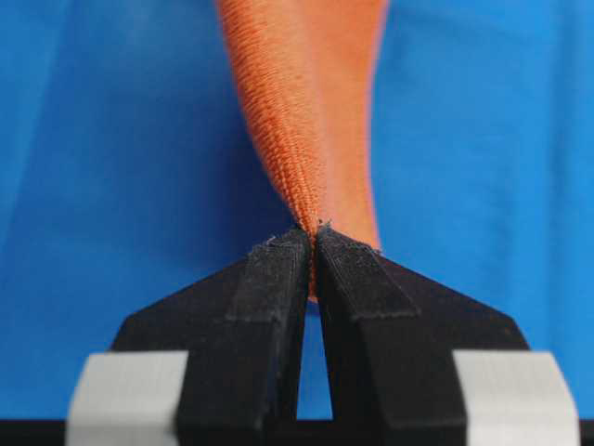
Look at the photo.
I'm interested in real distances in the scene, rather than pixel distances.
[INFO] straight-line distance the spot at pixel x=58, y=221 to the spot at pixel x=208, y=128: 9.1 cm
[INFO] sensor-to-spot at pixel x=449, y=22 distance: 33.4 cm
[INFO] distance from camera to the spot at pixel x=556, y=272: 30.6 cm
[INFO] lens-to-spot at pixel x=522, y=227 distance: 31.2 cm
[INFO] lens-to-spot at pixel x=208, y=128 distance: 31.7 cm
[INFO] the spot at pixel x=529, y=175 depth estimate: 32.0 cm
